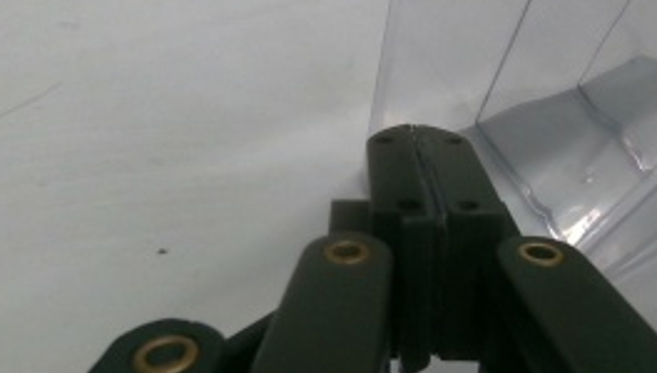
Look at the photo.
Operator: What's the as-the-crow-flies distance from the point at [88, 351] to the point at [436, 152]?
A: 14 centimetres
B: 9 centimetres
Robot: B
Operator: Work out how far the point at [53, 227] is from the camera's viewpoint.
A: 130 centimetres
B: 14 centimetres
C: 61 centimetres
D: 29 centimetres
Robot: B
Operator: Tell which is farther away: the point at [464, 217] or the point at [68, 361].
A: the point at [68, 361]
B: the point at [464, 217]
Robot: A
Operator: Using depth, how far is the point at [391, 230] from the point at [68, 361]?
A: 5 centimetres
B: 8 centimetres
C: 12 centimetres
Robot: B
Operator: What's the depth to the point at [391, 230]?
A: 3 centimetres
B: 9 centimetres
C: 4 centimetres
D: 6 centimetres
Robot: B
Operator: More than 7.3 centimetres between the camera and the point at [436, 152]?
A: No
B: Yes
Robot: B
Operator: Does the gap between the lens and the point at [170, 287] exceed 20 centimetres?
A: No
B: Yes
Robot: A
